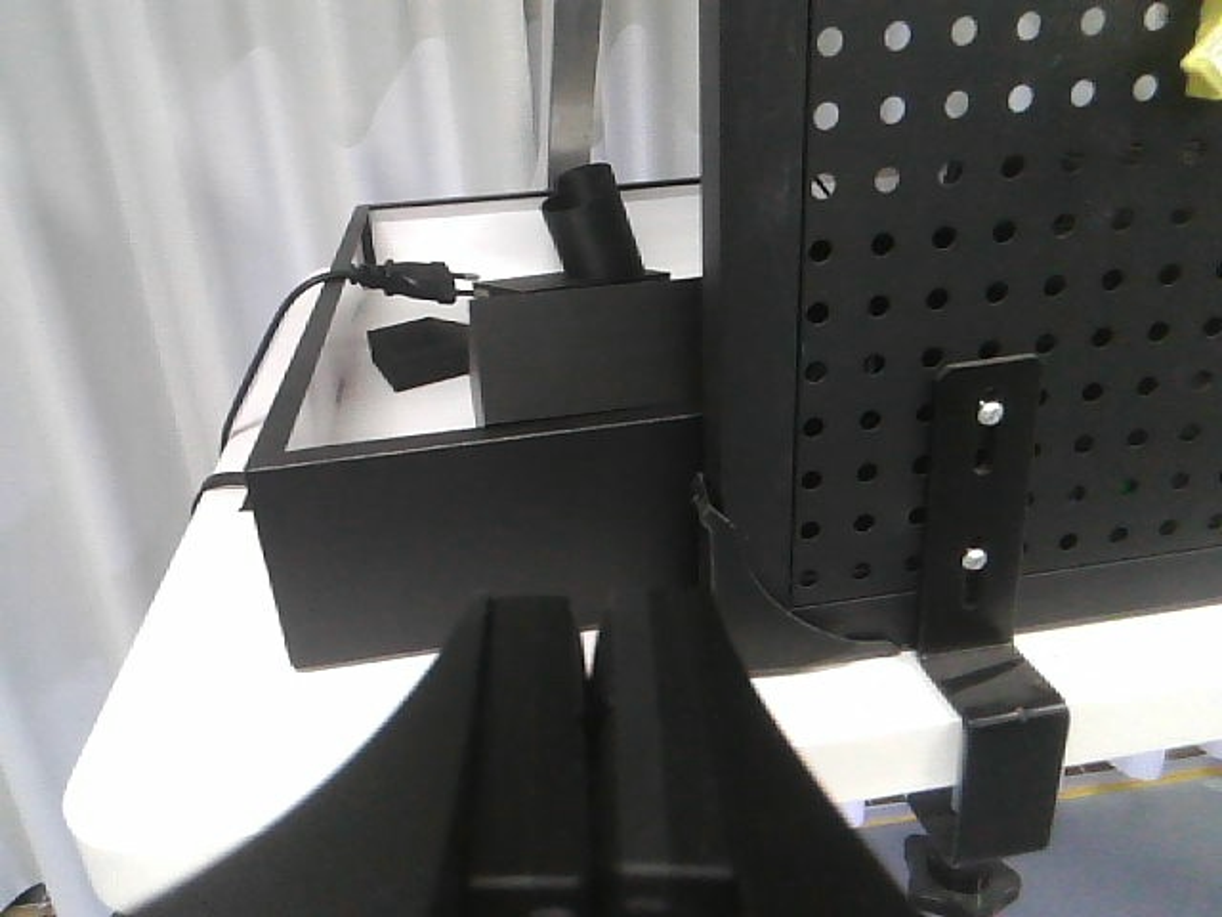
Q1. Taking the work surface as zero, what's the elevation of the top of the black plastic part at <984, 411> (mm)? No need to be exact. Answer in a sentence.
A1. It reaches 90 mm.

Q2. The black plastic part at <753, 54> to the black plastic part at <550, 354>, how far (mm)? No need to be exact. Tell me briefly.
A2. 107 mm

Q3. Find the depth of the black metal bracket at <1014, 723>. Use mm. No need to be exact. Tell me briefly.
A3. Maybe 257 mm.

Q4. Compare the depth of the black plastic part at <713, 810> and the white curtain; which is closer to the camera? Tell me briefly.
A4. The black plastic part.

